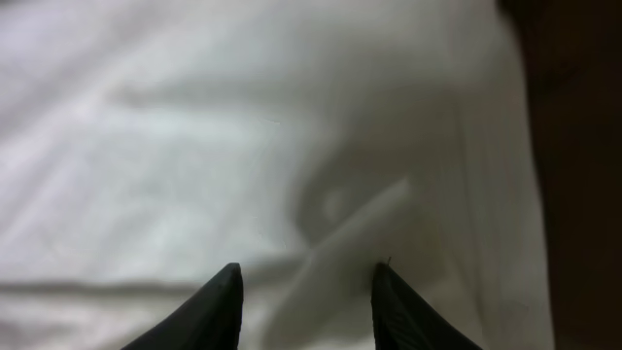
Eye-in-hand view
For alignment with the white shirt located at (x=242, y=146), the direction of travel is left.
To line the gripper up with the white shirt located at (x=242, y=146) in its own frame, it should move 1.1 in left and 1.0 in up.
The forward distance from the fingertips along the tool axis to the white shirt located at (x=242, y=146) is 2.2 in.
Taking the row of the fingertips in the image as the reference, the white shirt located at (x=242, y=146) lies above it.
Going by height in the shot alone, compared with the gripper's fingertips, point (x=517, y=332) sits lower.
